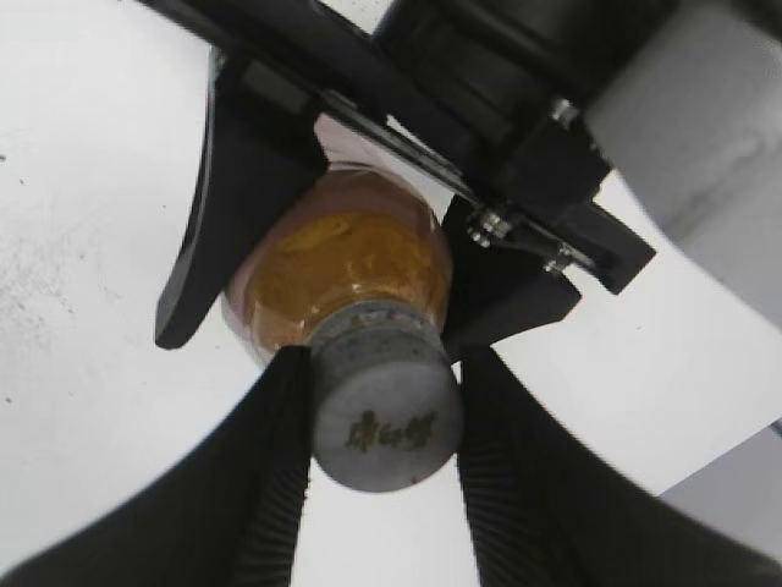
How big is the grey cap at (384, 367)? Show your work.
Actual span ≈ 3.5 cm
Edge pixels: (381, 300), (391, 490)
Apparent span = √((391 − 381)² + (490 − 300)²) = 190 px
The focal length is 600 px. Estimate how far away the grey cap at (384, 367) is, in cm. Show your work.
Distance = focal length × actual span / apparent span = 600 × 3.5 / 190 = 11.1 cm
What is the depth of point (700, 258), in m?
0.070
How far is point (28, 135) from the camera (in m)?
0.274
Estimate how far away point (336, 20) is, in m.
0.109
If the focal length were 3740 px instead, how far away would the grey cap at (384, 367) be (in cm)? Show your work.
Distance = focal length × actual span / apparent span = 3740 × 3.5 / 190 = 68.9 cm
